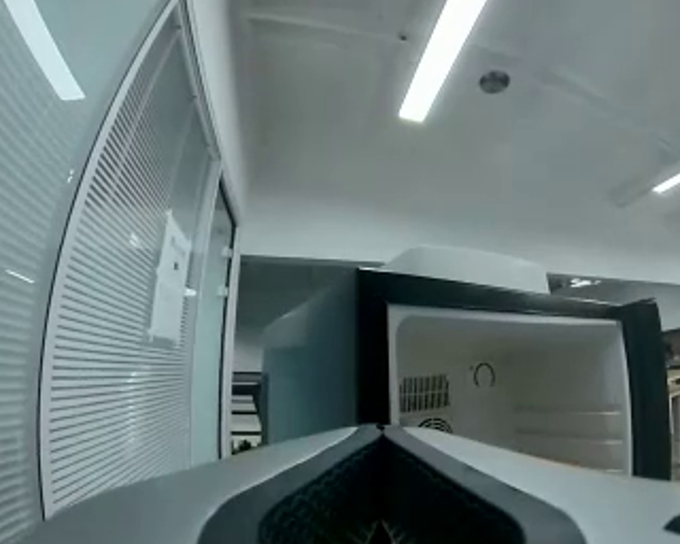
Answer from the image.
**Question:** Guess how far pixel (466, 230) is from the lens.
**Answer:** 3.163 metres

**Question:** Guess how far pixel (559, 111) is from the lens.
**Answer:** 2.414 metres

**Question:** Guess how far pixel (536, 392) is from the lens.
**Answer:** 0.437 metres

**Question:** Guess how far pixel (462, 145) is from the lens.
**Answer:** 2.965 metres

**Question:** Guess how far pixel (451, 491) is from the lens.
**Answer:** 0.070 metres

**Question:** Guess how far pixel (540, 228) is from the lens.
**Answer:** 3.310 metres

